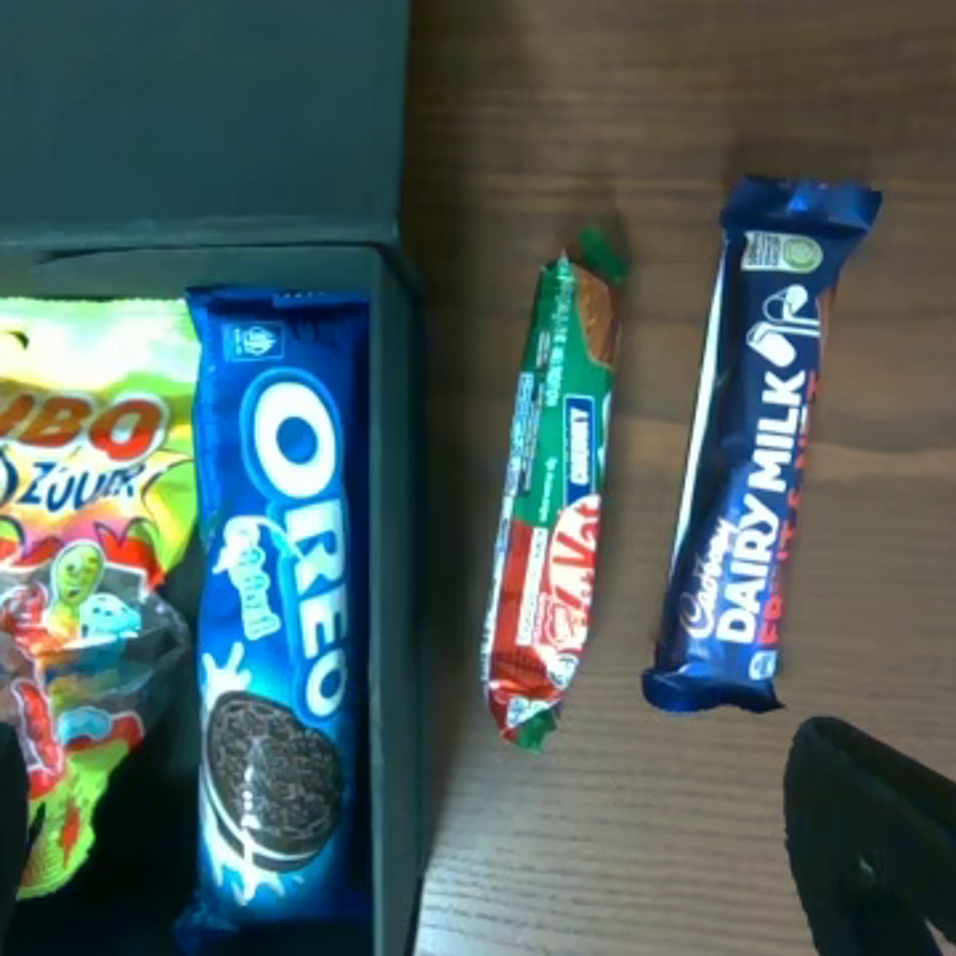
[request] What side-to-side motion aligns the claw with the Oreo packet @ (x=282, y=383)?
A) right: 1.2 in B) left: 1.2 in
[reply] B
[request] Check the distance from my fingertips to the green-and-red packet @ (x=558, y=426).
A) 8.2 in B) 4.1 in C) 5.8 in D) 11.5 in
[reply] C
